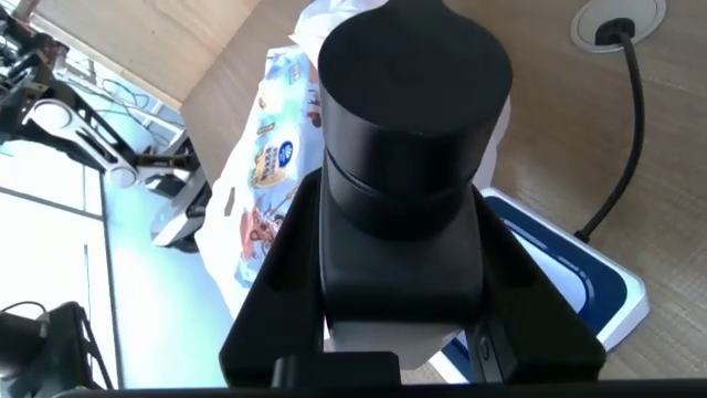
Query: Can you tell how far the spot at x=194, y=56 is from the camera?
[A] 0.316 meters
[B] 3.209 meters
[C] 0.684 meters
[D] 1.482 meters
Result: [C] 0.684 meters
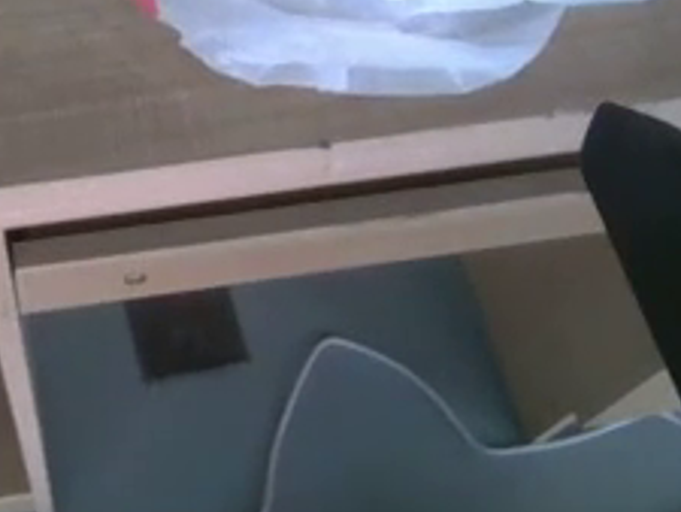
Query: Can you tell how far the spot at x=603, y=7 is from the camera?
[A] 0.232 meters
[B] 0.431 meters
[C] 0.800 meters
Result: [B] 0.431 meters
